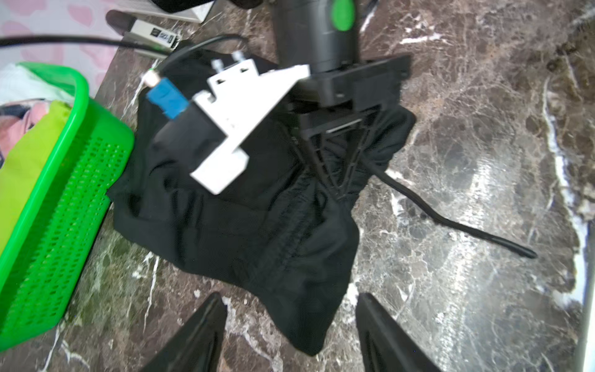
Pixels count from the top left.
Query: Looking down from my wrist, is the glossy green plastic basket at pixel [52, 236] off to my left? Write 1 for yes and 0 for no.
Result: 1
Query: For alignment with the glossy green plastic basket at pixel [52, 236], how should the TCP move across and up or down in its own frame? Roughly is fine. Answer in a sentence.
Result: To center the glossy green plastic basket at pixel [52, 236] on the tool axis, the gripper moves 0.30 metres left and 0.08 metres down.
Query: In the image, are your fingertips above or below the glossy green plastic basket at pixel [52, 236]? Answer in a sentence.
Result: The fingertips appear below the glossy green plastic basket at pixel [52, 236] in the image.
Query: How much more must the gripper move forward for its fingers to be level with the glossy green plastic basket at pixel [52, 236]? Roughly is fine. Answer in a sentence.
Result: For the fingertips to be even with the glossy green plastic basket at pixel [52, 236], the arm must advance 0.14 metres.
